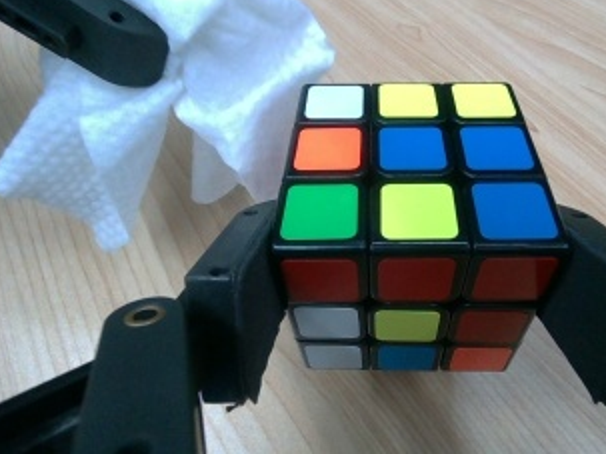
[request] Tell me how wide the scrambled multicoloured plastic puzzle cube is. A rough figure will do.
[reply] around 47 millimetres
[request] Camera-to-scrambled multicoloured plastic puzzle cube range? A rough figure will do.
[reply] around 74 millimetres
